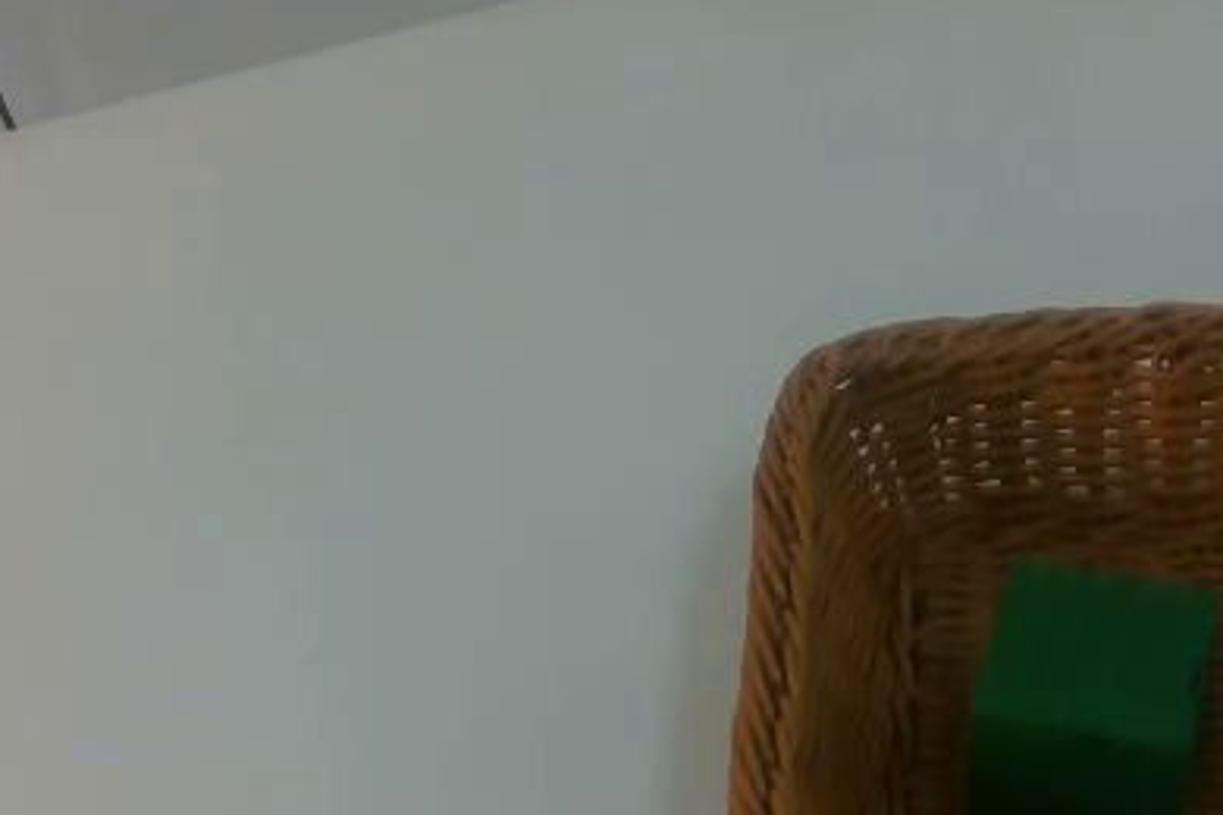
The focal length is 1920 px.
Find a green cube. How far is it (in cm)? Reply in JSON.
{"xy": [1092, 706], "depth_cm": 41.9}
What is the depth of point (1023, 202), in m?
0.630
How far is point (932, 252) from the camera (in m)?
0.619
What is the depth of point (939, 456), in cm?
51.2
